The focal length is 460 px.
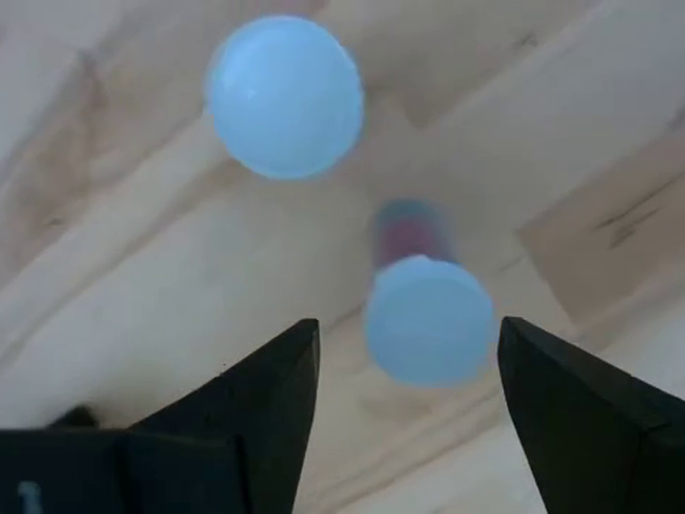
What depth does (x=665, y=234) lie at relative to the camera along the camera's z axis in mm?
144

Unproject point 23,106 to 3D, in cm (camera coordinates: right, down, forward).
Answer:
(-9.6, -4.6, 14.0)

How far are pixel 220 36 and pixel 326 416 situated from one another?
0.135 metres

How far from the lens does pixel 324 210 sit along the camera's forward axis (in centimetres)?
14.6

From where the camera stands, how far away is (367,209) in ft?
0.476

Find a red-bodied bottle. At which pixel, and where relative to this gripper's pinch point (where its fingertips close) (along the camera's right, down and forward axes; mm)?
(425, 317), offset (3, -6, -12)

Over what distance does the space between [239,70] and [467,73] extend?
0.079m

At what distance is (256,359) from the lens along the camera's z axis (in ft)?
0.263

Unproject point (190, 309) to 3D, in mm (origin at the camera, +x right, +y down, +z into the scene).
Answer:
(-53, 18, 161)

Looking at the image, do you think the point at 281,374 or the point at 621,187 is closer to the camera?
the point at 281,374

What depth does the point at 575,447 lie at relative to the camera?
69 millimetres

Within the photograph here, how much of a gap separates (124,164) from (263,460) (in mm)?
113

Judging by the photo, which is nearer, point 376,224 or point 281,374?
point 281,374

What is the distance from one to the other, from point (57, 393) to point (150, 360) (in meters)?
0.043

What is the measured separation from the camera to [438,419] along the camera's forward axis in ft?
0.570

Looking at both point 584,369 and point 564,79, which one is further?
point 564,79

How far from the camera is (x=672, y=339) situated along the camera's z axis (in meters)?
0.158

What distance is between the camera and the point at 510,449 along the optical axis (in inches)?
7.02
